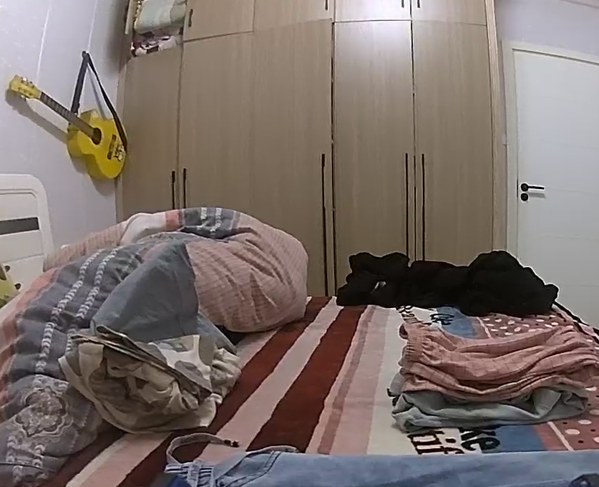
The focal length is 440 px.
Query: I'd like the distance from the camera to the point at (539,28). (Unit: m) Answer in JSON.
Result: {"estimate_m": 2.50}
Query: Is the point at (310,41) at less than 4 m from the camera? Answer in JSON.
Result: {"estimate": true}
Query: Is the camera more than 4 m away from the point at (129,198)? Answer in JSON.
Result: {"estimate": false}
